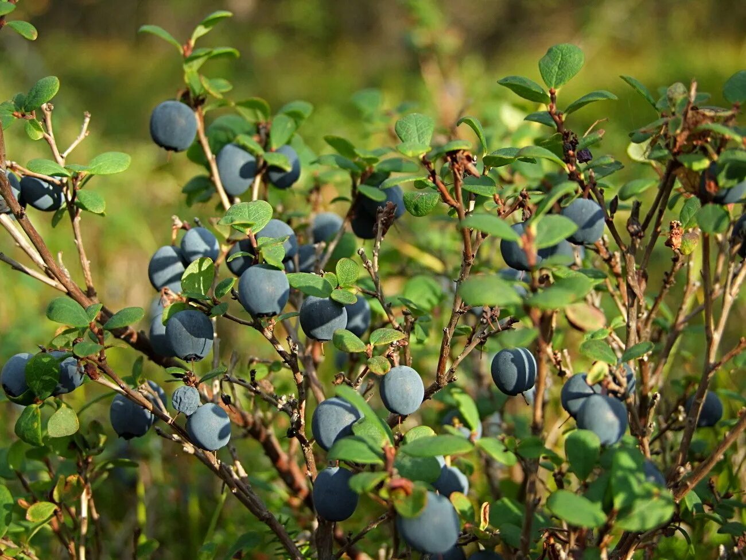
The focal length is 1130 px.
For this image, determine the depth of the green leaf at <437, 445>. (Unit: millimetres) 194
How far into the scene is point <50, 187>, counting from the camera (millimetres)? 261
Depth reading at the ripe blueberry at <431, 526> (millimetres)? 196
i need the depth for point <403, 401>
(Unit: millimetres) 227
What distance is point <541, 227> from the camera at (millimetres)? 197
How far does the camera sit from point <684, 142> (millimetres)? 218
